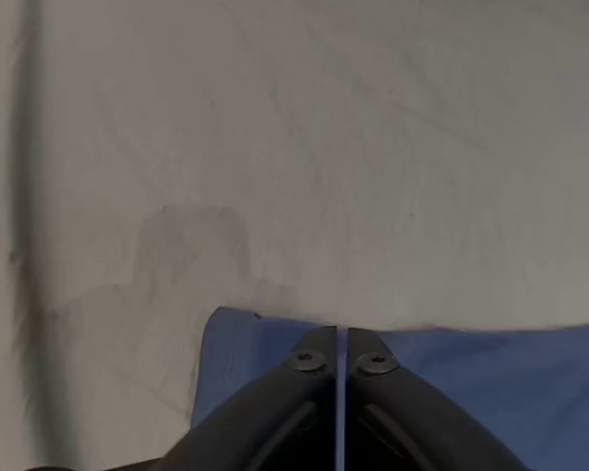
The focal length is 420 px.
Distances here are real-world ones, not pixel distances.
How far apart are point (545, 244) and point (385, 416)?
0.20 metres

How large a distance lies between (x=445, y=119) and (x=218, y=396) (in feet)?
0.69

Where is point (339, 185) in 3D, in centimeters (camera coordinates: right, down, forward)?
(2.4, -2.6, 22.2)

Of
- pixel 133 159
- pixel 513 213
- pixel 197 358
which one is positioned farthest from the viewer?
pixel 513 213

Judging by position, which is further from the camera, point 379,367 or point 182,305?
point 182,305

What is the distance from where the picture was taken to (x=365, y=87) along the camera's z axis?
25.5 centimetres

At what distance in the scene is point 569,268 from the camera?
0.22 meters

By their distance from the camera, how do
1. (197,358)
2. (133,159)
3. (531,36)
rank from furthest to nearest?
(531,36), (133,159), (197,358)

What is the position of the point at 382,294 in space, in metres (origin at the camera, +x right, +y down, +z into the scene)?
(0.041, 0.029, 0.201)

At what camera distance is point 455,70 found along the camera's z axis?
27.9 centimetres

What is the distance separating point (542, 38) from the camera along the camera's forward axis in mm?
328

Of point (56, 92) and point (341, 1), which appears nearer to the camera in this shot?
point (56, 92)

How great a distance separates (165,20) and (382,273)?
21.1 centimetres

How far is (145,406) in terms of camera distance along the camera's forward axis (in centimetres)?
16.3

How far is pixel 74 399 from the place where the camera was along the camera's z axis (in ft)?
0.52

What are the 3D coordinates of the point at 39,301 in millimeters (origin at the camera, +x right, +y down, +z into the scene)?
(-113, 34, 170)

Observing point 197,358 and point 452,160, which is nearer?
point 197,358

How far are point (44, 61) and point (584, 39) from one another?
19.71 inches

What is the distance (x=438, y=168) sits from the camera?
0.24 meters

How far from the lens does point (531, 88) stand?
11.40 inches

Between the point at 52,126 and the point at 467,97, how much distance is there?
26.7 cm

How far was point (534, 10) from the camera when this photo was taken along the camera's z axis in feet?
1.15

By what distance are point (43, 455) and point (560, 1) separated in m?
0.60
